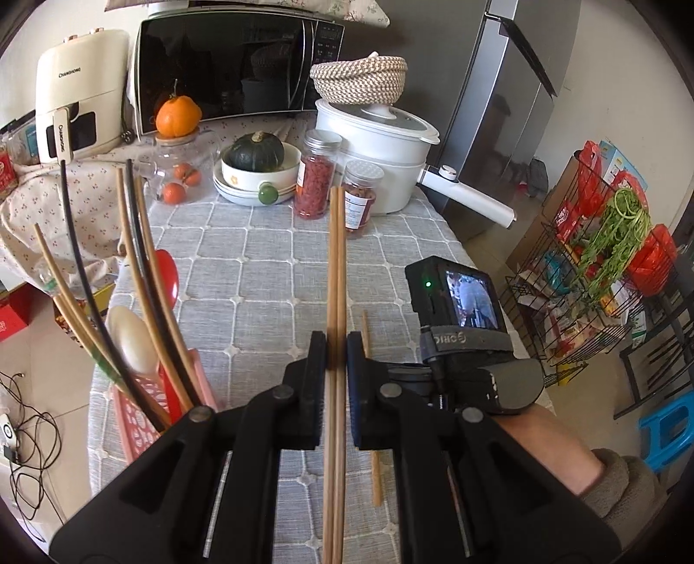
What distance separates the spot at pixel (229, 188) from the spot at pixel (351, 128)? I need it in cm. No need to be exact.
The distance is about 22cm.

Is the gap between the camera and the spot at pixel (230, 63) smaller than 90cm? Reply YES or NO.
YES

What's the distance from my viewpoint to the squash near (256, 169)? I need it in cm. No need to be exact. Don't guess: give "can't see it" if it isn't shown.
It's about 42cm away.

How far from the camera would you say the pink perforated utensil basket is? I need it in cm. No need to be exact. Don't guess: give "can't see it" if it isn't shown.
That's 13cm.

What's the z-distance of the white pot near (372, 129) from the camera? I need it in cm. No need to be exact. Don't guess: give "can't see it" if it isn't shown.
36cm.

